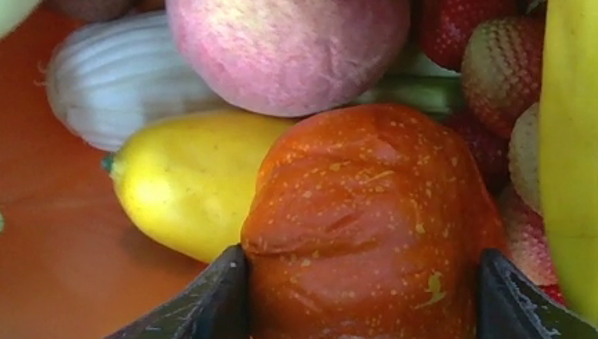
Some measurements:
How far does the point at 71,150 lie from the point of view of this shot?
a. 0.462 metres
b. 0.240 metres
c. 0.065 metres
d. 0.125 metres
b

Which is closer: the point at 299,284, the point at 13,195?
a. the point at 13,195
b. the point at 299,284
b

Depth estimate for the point at 91,181, please.
a. 0.689 metres
b. 0.230 metres
c. 0.398 metres
d. 1.192 metres
b

